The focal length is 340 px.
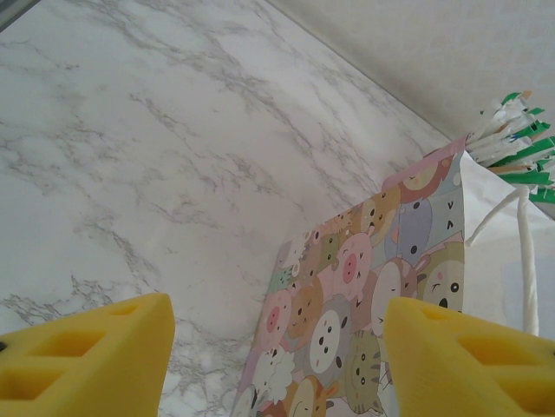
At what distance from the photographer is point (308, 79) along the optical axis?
0.588 metres

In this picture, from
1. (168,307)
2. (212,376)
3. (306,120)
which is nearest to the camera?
(168,307)

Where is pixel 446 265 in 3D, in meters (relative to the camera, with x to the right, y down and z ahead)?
(0.100, 0.034, 0.197)

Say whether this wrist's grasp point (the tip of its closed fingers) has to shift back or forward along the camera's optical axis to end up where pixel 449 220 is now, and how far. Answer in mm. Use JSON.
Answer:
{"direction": "forward", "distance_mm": 115}

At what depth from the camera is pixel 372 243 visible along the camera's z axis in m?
0.274

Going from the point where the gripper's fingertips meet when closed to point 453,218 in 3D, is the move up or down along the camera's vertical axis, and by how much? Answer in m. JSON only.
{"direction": "up", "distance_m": 0.023}

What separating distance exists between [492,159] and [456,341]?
43.4 cm

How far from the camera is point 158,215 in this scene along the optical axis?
15.25 inches

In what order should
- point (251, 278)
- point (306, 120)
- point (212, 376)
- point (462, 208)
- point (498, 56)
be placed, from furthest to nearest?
point (498, 56)
point (306, 120)
point (251, 278)
point (212, 376)
point (462, 208)

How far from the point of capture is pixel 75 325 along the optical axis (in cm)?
7.2

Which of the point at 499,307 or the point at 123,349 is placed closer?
the point at 123,349

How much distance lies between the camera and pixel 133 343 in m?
0.071

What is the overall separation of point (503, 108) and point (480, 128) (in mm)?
35

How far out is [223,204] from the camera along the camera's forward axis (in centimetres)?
43.1

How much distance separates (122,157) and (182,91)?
131 millimetres

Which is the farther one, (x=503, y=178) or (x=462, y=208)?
(x=503, y=178)

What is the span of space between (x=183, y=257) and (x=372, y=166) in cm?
36.5

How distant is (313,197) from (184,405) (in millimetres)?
309

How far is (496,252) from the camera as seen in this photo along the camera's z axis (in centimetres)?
29.1

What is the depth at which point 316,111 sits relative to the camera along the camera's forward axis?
1.867ft

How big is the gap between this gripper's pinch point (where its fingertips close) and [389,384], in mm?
144

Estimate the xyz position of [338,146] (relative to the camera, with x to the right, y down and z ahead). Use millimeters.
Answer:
(105, -103, 567)

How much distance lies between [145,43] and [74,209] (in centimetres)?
25.1

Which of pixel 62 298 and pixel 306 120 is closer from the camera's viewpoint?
pixel 62 298

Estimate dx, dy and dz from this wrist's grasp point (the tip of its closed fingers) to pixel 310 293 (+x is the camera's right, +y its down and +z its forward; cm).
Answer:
(3.3, 5.4, 23.9)

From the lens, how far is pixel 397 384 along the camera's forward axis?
0.282 ft

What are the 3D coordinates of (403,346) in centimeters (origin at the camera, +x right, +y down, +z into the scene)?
(3.1, 3.3, 8.1)
